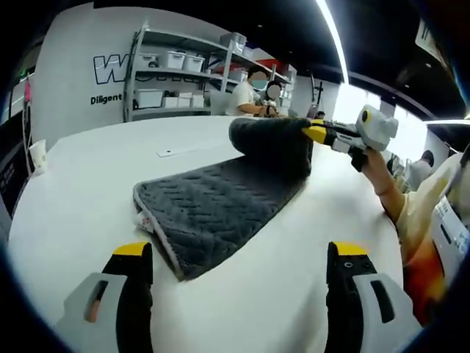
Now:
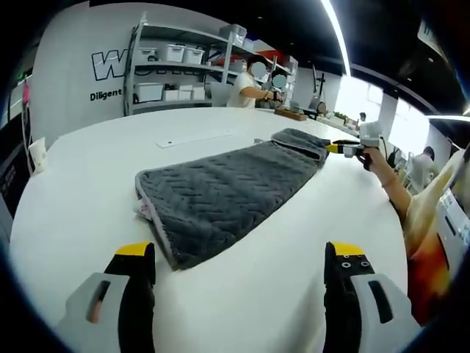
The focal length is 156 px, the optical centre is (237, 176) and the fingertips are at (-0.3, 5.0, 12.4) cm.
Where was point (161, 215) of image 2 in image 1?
[164, 228]
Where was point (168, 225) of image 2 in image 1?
[172, 237]
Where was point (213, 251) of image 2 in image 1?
[217, 260]
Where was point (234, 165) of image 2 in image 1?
[230, 175]
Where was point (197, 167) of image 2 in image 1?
[193, 178]
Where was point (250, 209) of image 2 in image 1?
[248, 218]
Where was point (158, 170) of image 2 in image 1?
[155, 181]
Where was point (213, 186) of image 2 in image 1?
[210, 197]
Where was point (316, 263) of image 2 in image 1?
[315, 271]
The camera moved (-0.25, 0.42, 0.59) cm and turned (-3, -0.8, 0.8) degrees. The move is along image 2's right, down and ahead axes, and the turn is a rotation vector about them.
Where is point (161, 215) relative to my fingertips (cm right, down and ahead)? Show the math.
Same point in image 1: (164, 228)
Lens distortion: too large to triangulate
Depth ~ 14.0 cm
Right of the camera ~ -7.7 cm
Down from the camera ~ 3.9 cm
Offset = (right, down, depth) - fingertips = (-7.7, 3.9, 14.0) - (-0.3, 5.0, 12.4) = (-7.4, -1.1, 1.6) cm
Would closing now pinch that exact spot? no
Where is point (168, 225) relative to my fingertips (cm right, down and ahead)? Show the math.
Same point in image 1: (172, 237)
Lens distortion: too large to triangulate
Depth ~ 13.2 cm
Right of the camera ~ -6.6 cm
Down from the camera ~ 4.6 cm
Offset = (right, down, depth) - fingertips = (-6.6, 4.6, 13.2) - (-0.3, 5.0, 12.4) = (-6.3, -0.4, 0.8) cm
Would closing now pinch that exact spot? no
